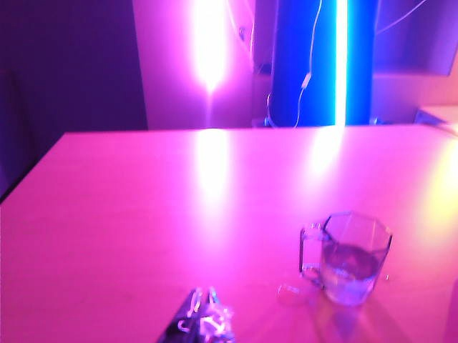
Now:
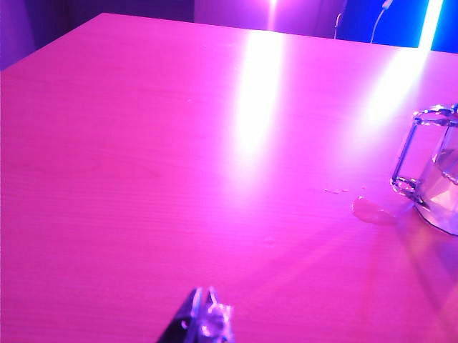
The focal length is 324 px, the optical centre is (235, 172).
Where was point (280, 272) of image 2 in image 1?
out of view
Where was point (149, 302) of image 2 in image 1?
out of view
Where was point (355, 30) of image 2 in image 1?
[286, 106]
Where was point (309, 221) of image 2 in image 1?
[247, 315]
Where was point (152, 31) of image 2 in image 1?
[114, 148]
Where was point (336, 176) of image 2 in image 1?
[266, 269]
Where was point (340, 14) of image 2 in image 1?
[270, 95]
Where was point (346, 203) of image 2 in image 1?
[273, 293]
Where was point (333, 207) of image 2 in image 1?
[264, 298]
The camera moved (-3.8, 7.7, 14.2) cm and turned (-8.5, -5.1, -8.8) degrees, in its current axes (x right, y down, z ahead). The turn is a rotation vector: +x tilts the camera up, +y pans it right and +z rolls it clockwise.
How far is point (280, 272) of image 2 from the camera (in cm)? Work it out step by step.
Match in image 1: out of view, so can't triangulate
Depth ≈ 25.0 cm
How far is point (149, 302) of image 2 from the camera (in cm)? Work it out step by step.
Match in image 1: out of view, so can't triangulate
Depth ≈ 22.2 cm
